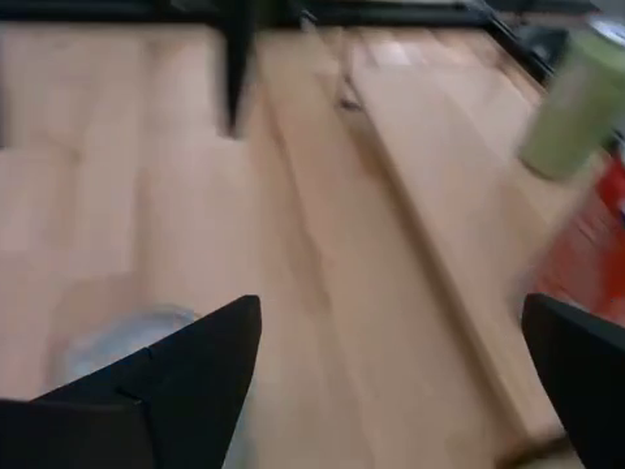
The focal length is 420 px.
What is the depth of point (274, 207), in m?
0.375
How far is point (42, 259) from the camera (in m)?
0.307
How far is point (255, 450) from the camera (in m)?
0.246
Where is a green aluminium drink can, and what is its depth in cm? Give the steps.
Position in the image: (611, 65)
Endpoints: (551, 83), (620, 115)
Apparent span = sqrt((620 - 551)**2 + (115 - 83)**2) = 76 px
Physical span ~ 5.9 cm
Distance = focal length * physical span / apparent span = 420 * 5.9 / 76 = 32.6 cm
